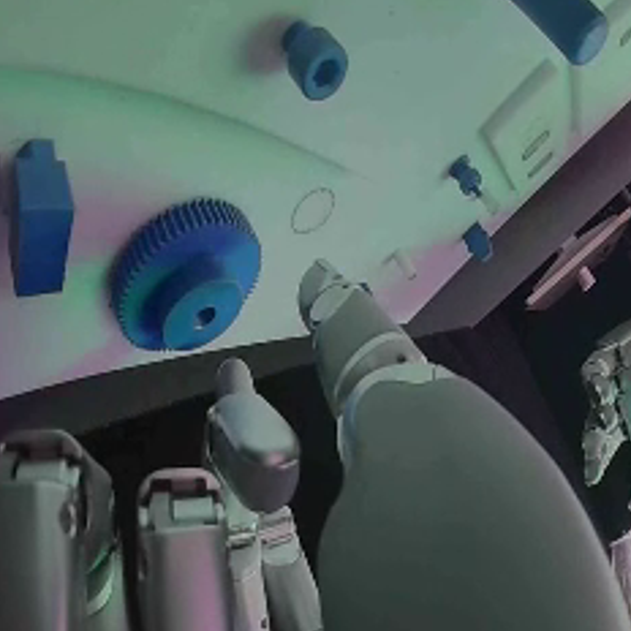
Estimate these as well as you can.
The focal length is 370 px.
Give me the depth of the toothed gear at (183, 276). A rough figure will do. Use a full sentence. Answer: Looking through the camera, the toothed gear at (183, 276) is about 0.13 meters away.
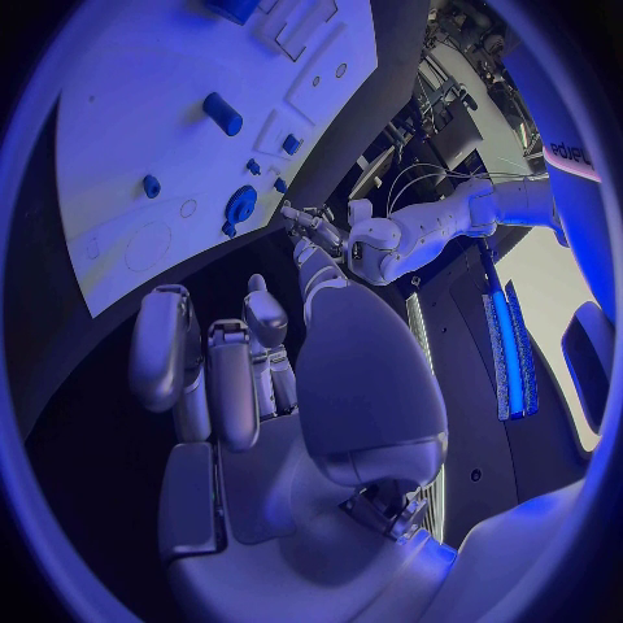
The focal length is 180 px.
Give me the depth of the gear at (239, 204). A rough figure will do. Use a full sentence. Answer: Looking through the camera, the gear at (239, 204) is about 0.25 meters away.
